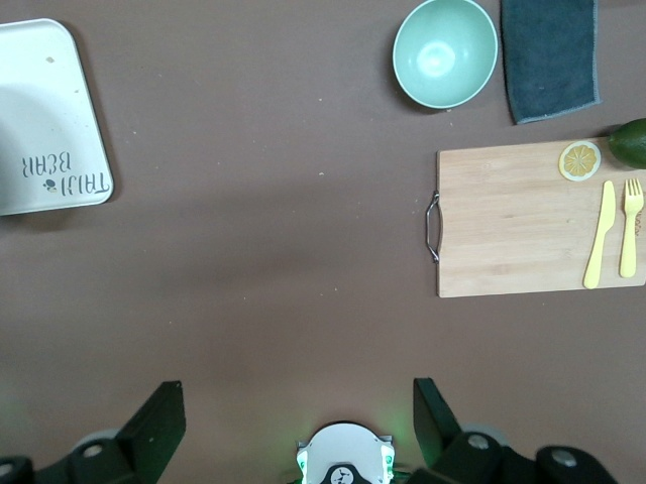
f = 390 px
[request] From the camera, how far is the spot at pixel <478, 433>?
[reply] ~10.8 centimeters
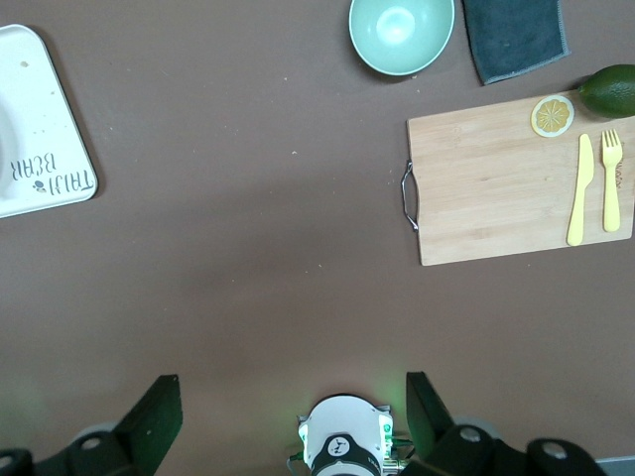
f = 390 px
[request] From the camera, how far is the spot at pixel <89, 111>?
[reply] ~59.9 centimeters
